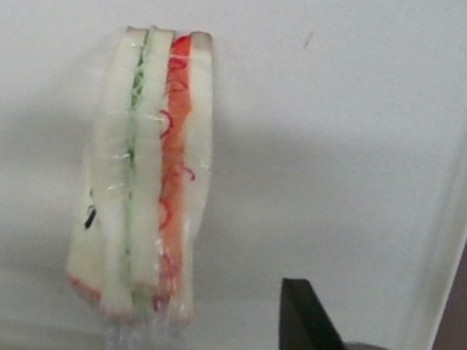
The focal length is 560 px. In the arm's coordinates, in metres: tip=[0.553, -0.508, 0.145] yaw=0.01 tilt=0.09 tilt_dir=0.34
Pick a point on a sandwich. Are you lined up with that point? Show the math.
Sandwich: pixel (148, 172)
Going straight down, the gripper lands at: (120, 213)
Offset right in the picture ≈ 0.012 m
Offset up in the picture ≈ 0.014 m
Picture right, in the arm's axes = (cos(yaw), sin(yaw)) = (cos(0.01), sin(0.01)) = (1.000, 0.010)
Picture up, in the arm's axes = (-sin(yaw), cos(yaw)) = (-0.010, 1.000)
Move = offset right × picture right + offset up × picture up = 0.012 × (1.000, 0.010) + 0.014 × (-0.010, 1.000) = (0.012, 0.014) m
Target = tip + move = (0.553, -0.508) + (0.012, 0.014) = (0.565, -0.494) m
Distance to move = √(0.012² + 0.014²) = 0.018 m
Lined up (within 0.02 m)? 0.018 < 0.02, so yes
